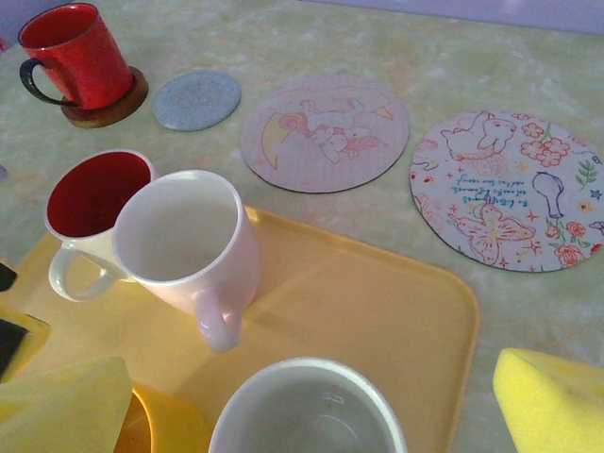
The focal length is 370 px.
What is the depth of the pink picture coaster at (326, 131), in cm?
39.6
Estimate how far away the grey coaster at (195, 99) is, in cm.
44.1
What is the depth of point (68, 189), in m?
0.288
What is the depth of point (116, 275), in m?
0.299
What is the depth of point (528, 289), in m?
0.280
